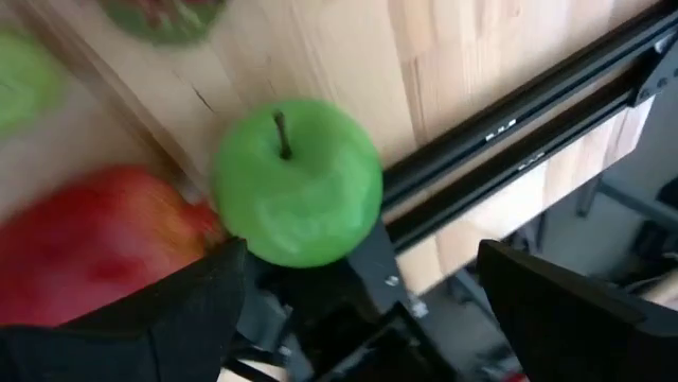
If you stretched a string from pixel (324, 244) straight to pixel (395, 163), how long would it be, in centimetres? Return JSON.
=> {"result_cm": 10}
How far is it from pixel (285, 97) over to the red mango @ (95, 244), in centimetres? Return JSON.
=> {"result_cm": 11}
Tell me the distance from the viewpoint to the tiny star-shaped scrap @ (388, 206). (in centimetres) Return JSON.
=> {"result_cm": null}
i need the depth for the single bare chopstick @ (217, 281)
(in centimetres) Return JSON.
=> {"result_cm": null}
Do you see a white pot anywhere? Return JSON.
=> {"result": false}
